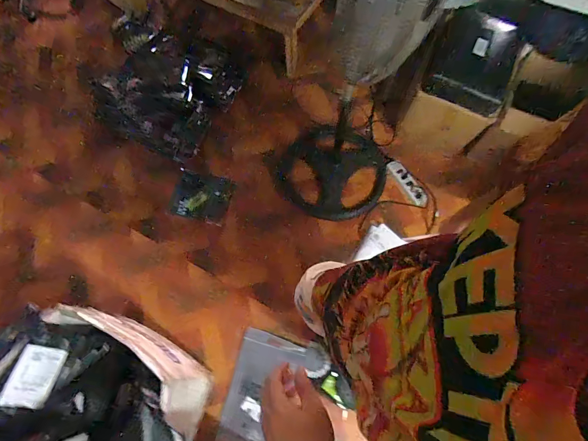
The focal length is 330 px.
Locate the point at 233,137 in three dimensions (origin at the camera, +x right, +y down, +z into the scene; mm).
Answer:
(-305, -418, 1674)

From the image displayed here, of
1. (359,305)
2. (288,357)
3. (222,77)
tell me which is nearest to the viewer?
(359,305)

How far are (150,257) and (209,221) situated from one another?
0.290m

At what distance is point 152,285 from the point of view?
55.32 inches

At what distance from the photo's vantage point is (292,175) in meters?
1.551

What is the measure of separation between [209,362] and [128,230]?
2.119 feet

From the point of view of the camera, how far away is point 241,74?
1612mm

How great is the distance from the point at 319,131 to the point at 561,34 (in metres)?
0.982

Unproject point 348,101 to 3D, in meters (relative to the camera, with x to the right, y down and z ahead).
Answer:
(0.246, -0.539, 1.519)

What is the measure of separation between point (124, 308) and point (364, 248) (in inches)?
40.81

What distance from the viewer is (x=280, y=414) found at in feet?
1.329

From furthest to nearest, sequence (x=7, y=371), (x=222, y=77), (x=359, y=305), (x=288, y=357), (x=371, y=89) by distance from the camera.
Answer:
(x=222, y=77) → (x=371, y=89) → (x=288, y=357) → (x=7, y=371) → (x=359, y=305)

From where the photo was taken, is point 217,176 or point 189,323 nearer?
point 189,323

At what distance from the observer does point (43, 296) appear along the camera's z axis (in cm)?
140.8

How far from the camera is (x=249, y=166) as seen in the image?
60.23 inches

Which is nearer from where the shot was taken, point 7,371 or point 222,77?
point 7,371

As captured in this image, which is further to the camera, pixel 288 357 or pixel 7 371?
pixel 288 357

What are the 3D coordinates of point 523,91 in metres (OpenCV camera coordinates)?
(0.908, -0.511, 1.325)

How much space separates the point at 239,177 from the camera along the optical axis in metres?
1.522

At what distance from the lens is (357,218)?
4.962ft

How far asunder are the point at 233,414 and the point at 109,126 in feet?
4.575

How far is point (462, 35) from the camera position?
4.212ft

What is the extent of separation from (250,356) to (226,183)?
2.442 feet
